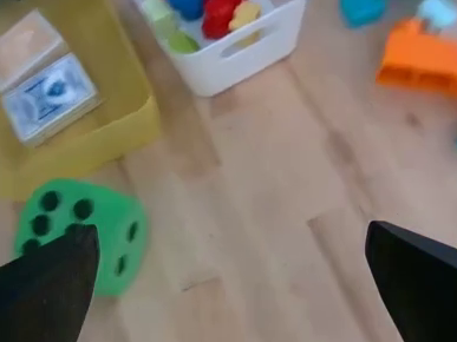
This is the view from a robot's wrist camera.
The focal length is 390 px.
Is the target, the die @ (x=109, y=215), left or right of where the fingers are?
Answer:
left
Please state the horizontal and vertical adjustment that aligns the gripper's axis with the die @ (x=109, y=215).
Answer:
left: 8.3 cm, down: 7.1 cm
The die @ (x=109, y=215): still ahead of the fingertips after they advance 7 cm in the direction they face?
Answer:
yes
